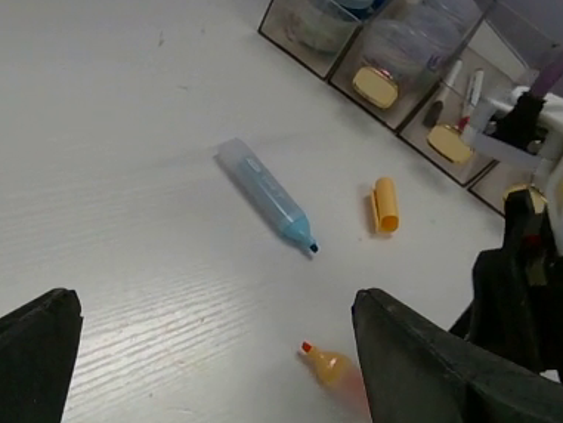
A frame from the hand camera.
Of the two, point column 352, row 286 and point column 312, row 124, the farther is point column 312, row 124.
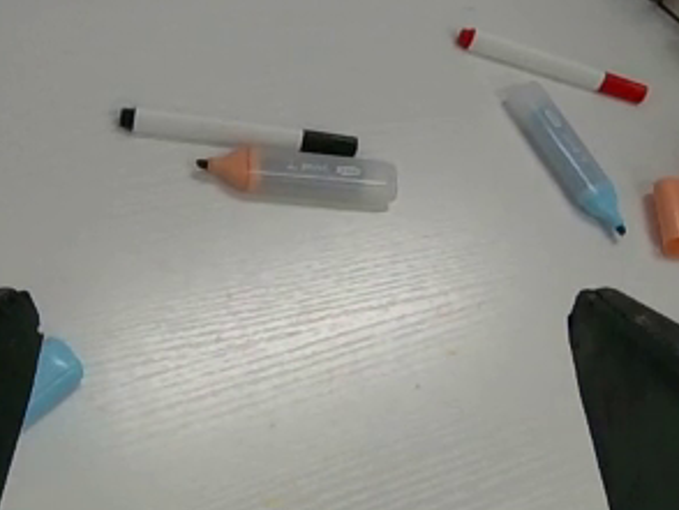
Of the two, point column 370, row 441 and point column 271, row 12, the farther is point column 271, row 12.
